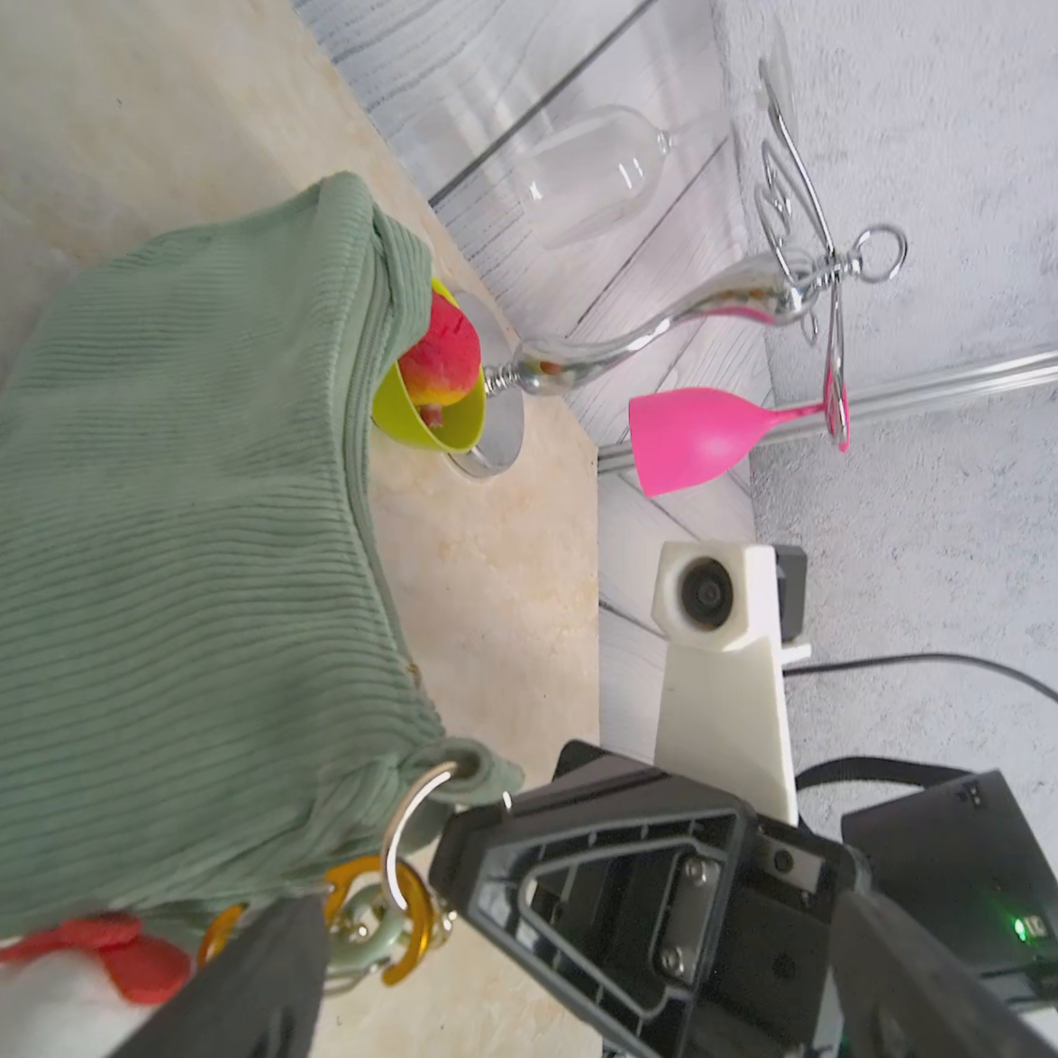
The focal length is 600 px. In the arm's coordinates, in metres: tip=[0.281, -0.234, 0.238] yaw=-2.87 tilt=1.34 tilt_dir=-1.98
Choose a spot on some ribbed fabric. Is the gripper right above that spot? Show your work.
Ribbed fabric: at (148, 723)
Going straight down, the gripper lands at: (77, 892)
Offset right in the image ≈ 0.003 m
Offset up in the image ≈ 0.034 m
Image right, in the arm's axes = (cos(yaw), sin(yaw)) = (cos(-2.87), sin(-2.87)) = (-0.963, -0.268)
Image up, in the arm's axes = (-sin(yaw), cos(yaw)) = (0.268, -0.963)
Move = offset right × image right + offset up × image up = 0.003 × (-0.963, -0.268) + 0.034 × (0.268, -0.963) = (0.006, -0.034) m
Target = tip + move = (0.281, -0.234) + (0.006, -0.034) = (0.287, -0.268) m
Length of the move = √(0.006² + (-0.034)²) = 0.035 m
Lined up (within 0.02 m)? 0.035 ≥ 0.02, so no
